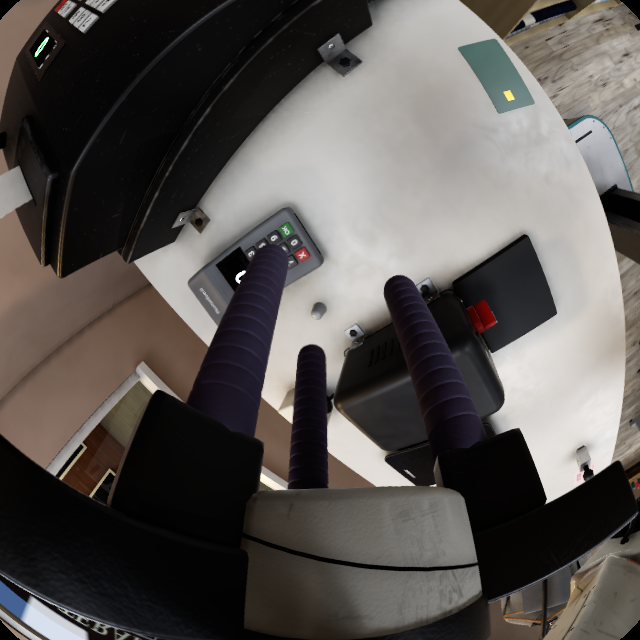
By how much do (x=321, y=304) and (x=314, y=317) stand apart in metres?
0.021

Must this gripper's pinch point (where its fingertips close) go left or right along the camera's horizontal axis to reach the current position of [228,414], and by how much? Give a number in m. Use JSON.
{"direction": "left", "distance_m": 0.022}

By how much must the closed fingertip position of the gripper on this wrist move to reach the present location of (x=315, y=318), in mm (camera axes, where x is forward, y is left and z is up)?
(187, 10, -9)

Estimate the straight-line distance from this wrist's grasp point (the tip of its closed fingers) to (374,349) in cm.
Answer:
17.0

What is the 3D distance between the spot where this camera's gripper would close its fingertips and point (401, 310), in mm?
47

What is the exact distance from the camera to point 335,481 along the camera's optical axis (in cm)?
188.7

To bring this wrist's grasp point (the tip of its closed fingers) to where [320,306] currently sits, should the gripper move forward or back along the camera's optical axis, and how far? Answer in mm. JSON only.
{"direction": "forward", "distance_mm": 192}

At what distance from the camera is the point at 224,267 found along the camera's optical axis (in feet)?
0.991

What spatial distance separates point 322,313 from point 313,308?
0.043 ft

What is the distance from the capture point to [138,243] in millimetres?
252

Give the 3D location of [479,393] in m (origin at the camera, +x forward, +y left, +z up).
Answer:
(0.215, -0.153, -0.071)

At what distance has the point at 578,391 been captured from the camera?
0.289 meters

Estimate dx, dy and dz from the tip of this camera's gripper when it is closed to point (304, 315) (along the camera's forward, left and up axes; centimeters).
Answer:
(21.6, 2.5, -0.5)

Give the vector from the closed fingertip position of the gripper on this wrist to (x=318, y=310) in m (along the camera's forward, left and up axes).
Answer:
(0.185, 0.006, 0.000)

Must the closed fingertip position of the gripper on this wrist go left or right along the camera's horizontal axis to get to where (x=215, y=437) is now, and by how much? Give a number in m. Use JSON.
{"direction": "left", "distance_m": 0.023}

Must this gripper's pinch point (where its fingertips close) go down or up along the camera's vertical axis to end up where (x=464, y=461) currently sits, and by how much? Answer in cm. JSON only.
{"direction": "down", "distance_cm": 4.6}

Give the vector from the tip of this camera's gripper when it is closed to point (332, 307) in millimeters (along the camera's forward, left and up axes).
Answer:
(198, -12, 5)

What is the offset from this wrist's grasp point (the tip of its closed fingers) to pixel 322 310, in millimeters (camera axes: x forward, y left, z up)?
(190, 1, 1)

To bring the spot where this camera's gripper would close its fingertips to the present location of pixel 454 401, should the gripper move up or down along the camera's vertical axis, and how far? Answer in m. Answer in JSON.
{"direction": "down", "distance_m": 0.034}
